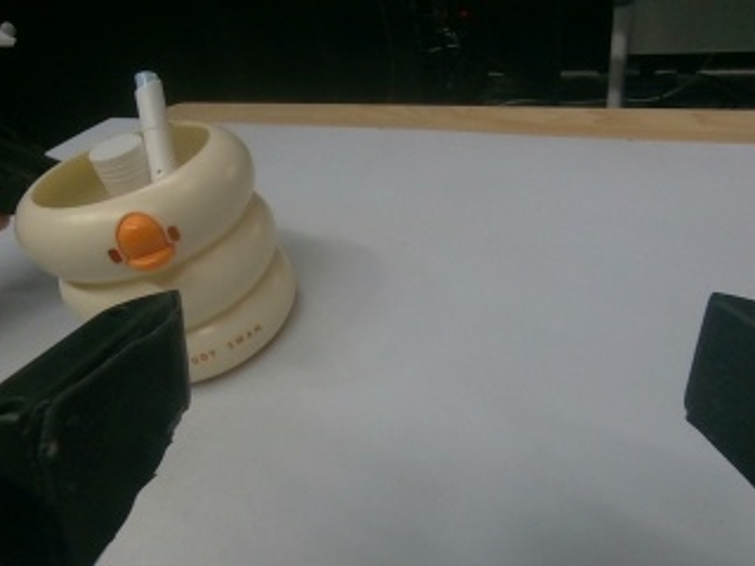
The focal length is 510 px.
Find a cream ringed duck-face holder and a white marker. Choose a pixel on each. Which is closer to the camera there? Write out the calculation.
Cream ringed duck-face holder: pixel (161, 244), depth: about 19.4 cm
White marker: pixel (154, 123), depth: about 22.5 cm
Comparison: 19.4 < 22.5
Answer: cream ringed duck-face holder
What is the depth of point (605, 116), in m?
0.428
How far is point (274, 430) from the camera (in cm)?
21.9
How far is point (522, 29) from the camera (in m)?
1.705
